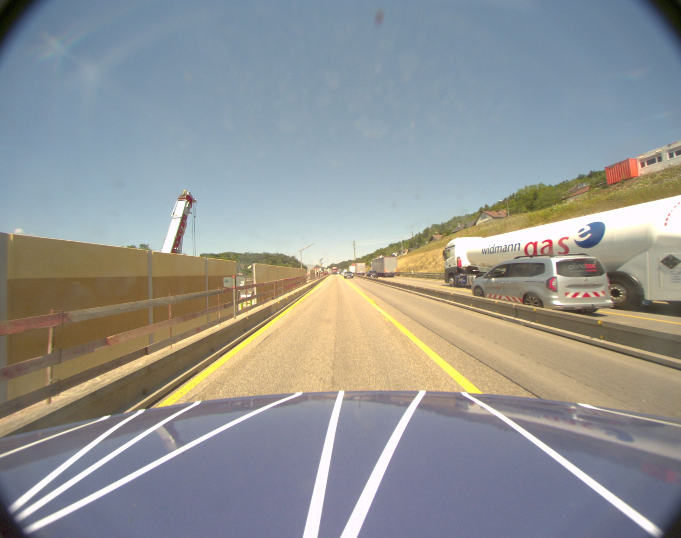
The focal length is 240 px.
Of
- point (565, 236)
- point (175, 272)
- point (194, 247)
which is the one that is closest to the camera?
point (565, 236)

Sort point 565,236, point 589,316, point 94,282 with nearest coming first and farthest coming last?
point 589,316 → point 94,282 → point 565,236

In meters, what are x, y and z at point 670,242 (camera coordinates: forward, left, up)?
(6.40, -8.79, 0.79)

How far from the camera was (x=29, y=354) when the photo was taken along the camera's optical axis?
6.82 metres

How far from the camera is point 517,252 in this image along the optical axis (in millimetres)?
11750

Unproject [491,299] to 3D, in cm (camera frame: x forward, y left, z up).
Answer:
(919, -575, -105)

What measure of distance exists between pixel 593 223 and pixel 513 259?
3709 millimetres

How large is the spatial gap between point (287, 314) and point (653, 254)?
11.6 metres

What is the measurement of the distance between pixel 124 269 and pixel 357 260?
52.7 meters

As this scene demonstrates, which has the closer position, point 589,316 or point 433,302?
point 589,316

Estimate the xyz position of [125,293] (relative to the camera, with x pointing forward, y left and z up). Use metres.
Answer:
(10.02, 9.06, -0.92)

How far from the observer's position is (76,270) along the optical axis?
8200 mm

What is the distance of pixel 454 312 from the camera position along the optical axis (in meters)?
8.61

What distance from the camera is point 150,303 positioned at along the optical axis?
446 inches

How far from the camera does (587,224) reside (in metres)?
8.81

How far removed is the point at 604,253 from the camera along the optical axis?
802 cm

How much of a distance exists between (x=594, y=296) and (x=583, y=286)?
329 millimetres

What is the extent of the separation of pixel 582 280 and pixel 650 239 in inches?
125

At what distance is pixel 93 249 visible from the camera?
346 inches

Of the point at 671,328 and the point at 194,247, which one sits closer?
the point at 671,328

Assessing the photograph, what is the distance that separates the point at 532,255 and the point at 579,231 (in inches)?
84.5

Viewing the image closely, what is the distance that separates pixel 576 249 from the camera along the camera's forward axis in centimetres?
890
